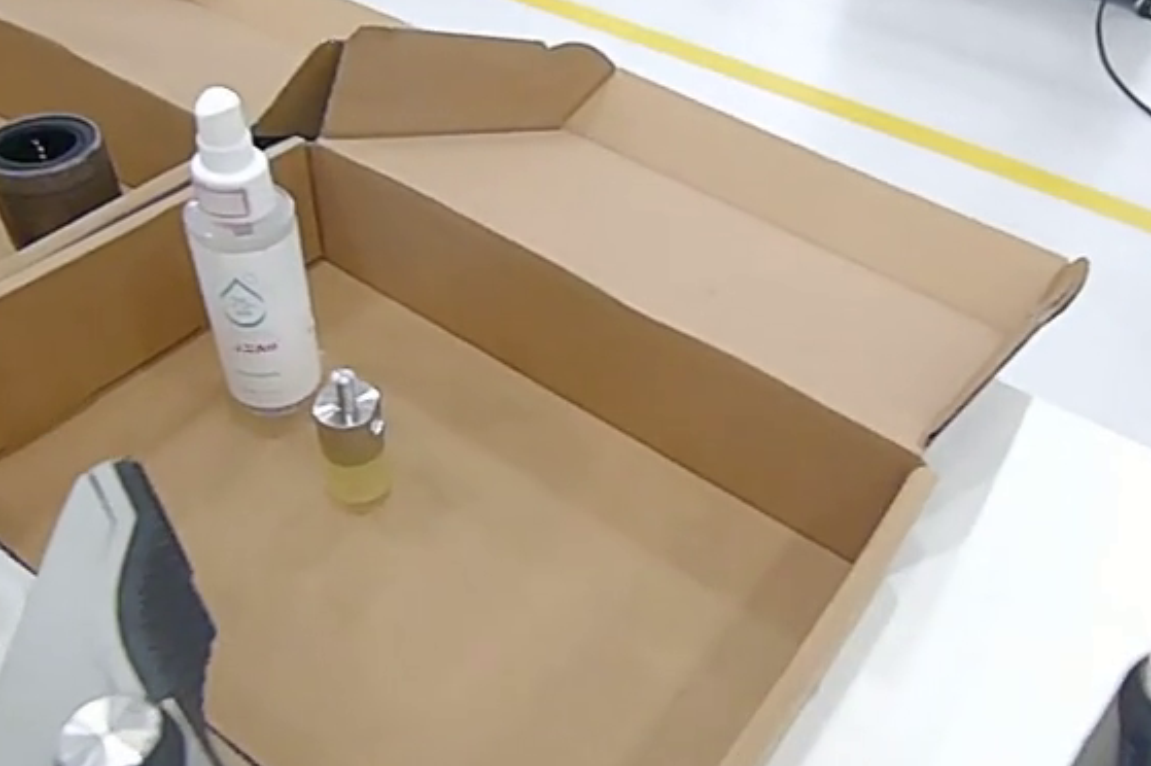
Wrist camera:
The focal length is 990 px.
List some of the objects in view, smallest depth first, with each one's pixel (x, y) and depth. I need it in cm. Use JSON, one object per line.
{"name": "white spray bottle", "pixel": [241, 227], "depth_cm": 36.3}
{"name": "small glass bottle", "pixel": [346, 410], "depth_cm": 37.3}

